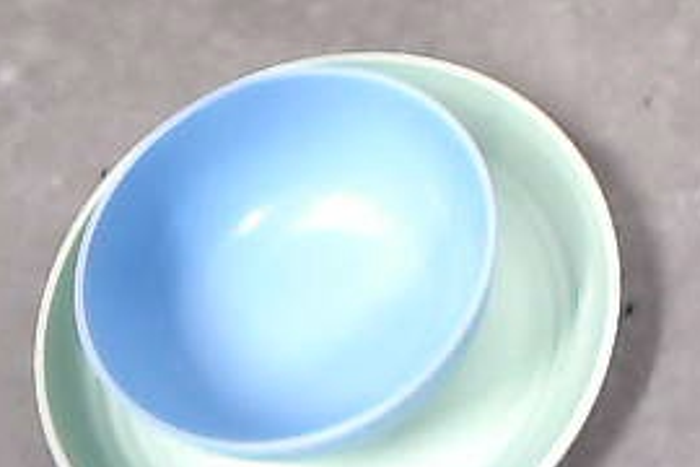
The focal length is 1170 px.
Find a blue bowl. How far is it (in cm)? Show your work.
Position in the image: (286, 263)
Opposite edges: (197, 439), (378, 77)
Size in the image = sqrt((378 - 197)^2 + (439 - 77)^2) = 405 px
Real size: about 13.3 cm
Depth = focal length * real size / size in the image = 1170 * 13.3 / 405 = 38.4 cm
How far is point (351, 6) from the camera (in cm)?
47.9
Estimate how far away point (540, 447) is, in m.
0.347
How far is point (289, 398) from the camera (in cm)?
39.5
